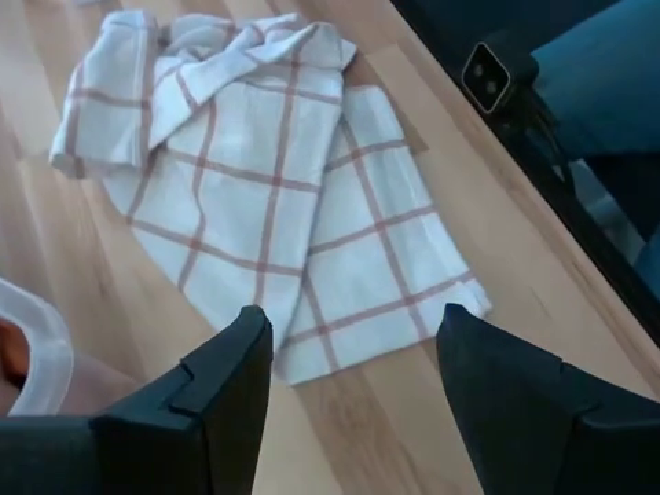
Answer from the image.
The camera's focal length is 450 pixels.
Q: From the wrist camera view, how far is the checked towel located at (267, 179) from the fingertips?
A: 26.1 cm
